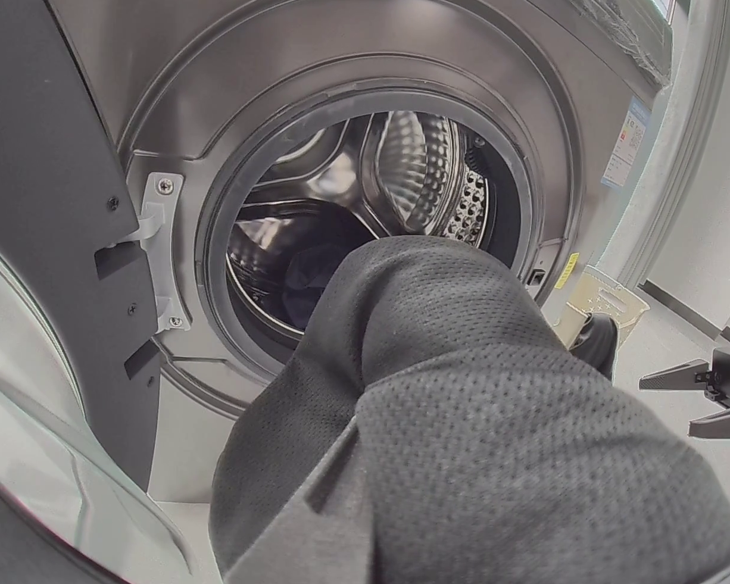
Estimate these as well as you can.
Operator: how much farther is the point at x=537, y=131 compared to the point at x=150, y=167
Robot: 5.8 cm more distance.
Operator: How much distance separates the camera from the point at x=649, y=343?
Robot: 116.7 cm from the camera.
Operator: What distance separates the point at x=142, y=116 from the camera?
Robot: Maybe 14.9 cm.
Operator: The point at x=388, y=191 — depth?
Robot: 52.9 cm.
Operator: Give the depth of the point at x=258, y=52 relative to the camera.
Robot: It's about 14.7 cm away.
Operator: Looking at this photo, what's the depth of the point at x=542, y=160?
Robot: Roughly 24.8 cm from the viewpoint.
